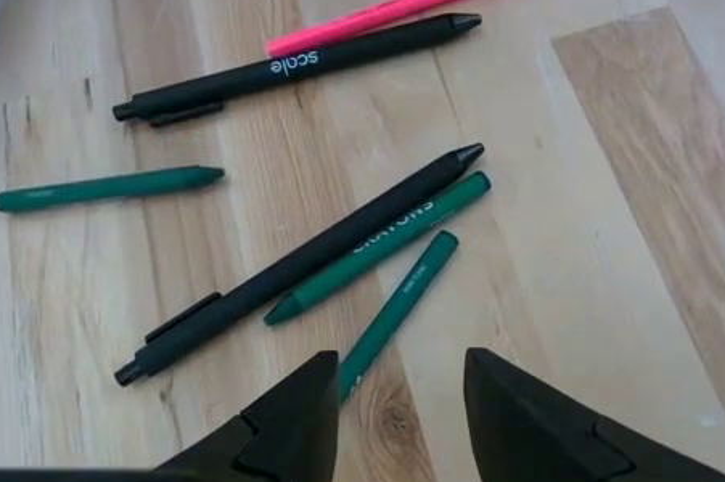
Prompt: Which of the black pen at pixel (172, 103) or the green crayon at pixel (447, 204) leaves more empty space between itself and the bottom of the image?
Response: the black pen

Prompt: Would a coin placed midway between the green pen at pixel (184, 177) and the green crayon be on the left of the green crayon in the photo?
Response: yes

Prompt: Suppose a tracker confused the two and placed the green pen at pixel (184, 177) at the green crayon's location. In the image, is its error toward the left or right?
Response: right

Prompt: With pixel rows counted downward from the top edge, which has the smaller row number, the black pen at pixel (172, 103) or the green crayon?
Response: the black pen

